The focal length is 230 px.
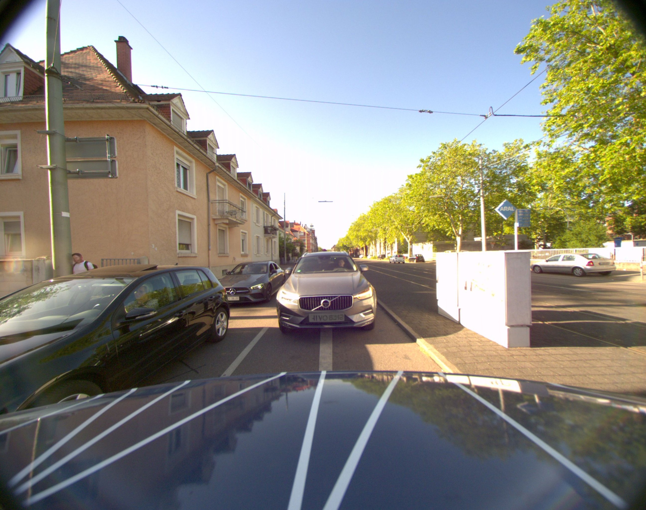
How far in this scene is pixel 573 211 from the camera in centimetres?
3741

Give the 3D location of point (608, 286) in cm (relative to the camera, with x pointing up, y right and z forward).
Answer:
(-128, 1246, 995)

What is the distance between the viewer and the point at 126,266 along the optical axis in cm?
927

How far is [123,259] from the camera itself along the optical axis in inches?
364

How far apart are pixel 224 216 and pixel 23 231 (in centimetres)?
797

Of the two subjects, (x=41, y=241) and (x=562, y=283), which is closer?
(x=41, y=241)

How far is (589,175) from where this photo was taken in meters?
12.5

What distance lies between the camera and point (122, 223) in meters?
9.20

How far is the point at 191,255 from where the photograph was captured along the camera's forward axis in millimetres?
12536

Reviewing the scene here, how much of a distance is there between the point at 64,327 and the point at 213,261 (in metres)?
12.2

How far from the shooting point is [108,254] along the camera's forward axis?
9.25 m

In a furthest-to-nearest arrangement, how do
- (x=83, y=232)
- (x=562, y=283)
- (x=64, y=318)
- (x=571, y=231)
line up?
(x=571, y=231)
(x=562, y=283)
(x=83, y=232)
(x=64, y=318)

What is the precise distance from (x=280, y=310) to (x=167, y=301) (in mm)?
1677

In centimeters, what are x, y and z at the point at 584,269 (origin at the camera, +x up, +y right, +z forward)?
(-70, 1544, 1347)

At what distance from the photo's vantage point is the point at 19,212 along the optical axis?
9226 mm

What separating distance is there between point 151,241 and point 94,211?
8.08 feet

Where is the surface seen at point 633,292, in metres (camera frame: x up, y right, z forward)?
(-1.26, 10.98, 8.05)

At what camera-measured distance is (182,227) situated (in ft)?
38.8

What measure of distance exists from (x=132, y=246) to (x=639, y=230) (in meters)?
71.5

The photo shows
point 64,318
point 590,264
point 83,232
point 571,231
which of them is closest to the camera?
point 64,318

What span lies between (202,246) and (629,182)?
25388 mm

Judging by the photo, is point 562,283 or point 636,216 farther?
point 636,216

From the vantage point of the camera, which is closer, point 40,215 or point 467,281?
point 467,281
